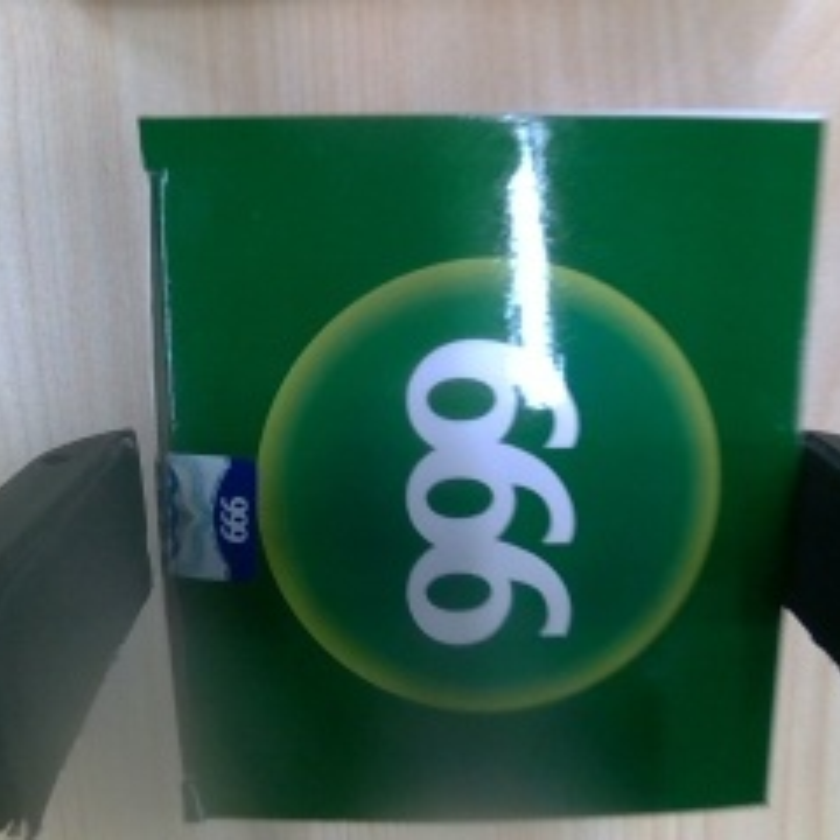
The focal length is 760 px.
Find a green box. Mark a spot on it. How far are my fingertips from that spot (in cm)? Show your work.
Where the fingertips would meet: at (454, 463), depth ≈ 11.2 cm
Green box: at (484, 299), depth ≈ 7.7 cm
Ahead = object depth − fingertip depth = 7.7 − 11.2 = -3.5 cm
Right of the fingertips ≈ 0.0 cm
Down from the fingertips ≈ -1.9 cm
Total distance = √(ahead² + right² + down²) = √((-3.5)² + 0.0² + (-1.9)²) = 4.0 cm
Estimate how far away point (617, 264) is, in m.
0.077
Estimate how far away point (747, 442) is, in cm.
8.2
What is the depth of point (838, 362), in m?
0.160
